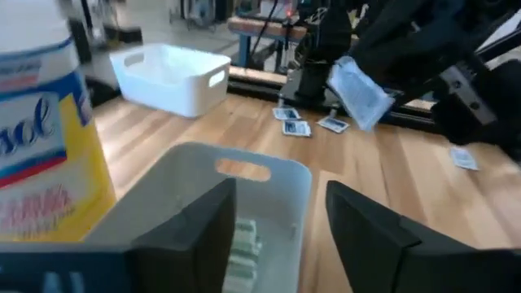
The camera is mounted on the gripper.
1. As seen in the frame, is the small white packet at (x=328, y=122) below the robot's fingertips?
no
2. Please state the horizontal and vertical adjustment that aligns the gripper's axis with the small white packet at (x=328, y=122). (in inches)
right: 4.6 in and down: 2.9 in
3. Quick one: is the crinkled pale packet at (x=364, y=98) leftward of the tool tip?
no
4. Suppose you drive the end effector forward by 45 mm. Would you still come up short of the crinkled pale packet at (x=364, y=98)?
yes
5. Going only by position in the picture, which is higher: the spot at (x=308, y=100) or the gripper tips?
the spot at (x=308, y=100)
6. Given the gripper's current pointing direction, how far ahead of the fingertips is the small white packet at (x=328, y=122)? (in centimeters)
approximately 40.4 cm
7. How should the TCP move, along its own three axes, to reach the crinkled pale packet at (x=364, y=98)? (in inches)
right: 2.5 in, up: 1.0 in and forward: 3.7 in
